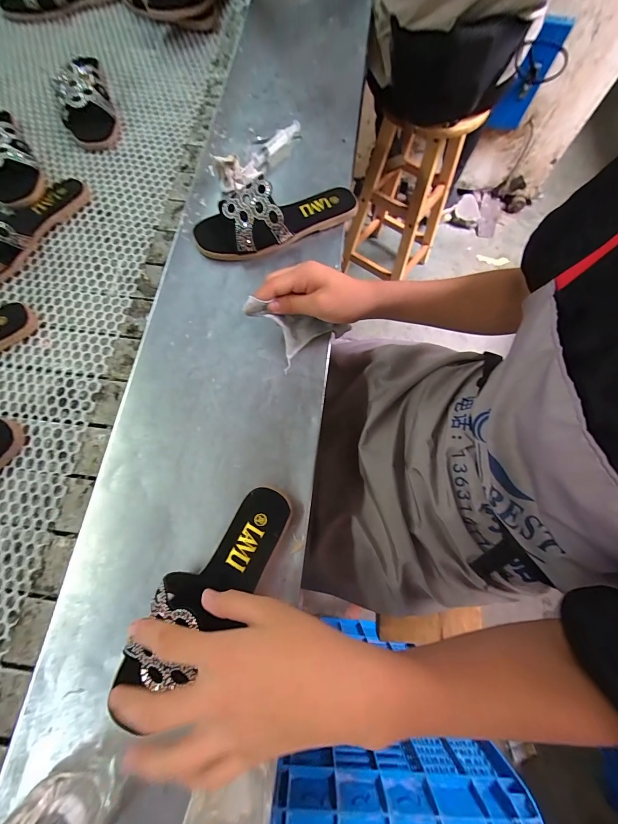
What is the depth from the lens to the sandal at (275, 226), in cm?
43.0
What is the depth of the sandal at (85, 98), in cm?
52.4
